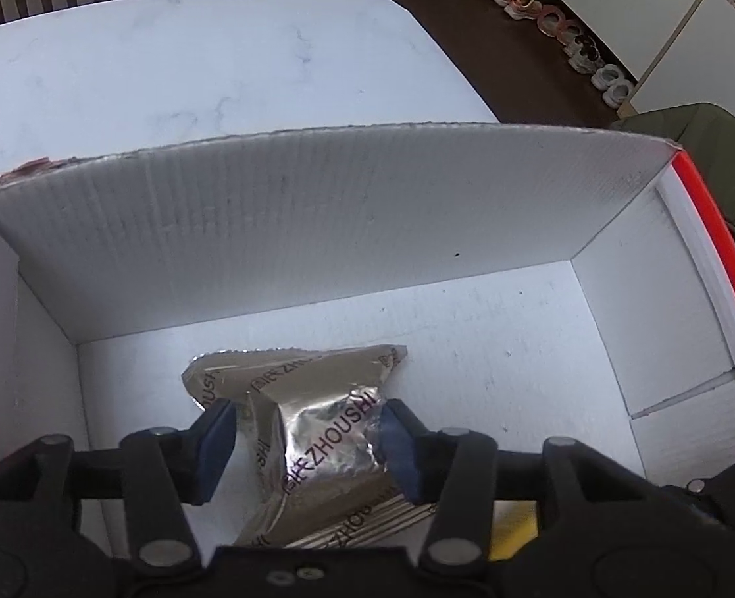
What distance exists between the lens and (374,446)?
0.539 feet

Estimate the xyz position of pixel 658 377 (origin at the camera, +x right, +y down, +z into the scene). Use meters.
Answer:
(0.152, 0.040, 0.220)

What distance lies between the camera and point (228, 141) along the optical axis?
0.402 feet

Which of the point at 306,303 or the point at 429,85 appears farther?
the point at 429,85

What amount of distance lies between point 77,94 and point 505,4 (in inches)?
81.93

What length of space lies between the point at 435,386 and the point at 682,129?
485 mm

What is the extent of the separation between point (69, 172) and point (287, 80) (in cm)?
21.2

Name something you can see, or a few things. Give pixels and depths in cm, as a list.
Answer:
- white cardboard box [323,217]: 16.8 cm
- crumpled silver foil packet [323,441]: 16.1 cm
- table [126,66]: 26.7 cm

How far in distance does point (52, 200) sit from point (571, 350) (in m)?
0.248

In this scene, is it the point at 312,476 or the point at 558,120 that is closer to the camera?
the point at 312,476

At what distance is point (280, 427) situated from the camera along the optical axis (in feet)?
0.532

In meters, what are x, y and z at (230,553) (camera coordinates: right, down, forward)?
(-0.018, 0.035, 0.059)

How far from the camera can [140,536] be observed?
60 millimetres

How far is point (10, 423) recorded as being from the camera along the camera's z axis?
99mm

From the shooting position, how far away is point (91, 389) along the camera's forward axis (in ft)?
0.599

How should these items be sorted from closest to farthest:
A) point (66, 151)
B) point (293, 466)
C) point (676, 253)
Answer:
point (293, 466)
point (676, 253)
point (66, 151)

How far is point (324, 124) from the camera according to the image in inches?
10.99

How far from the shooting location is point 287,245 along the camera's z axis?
0.177 metres
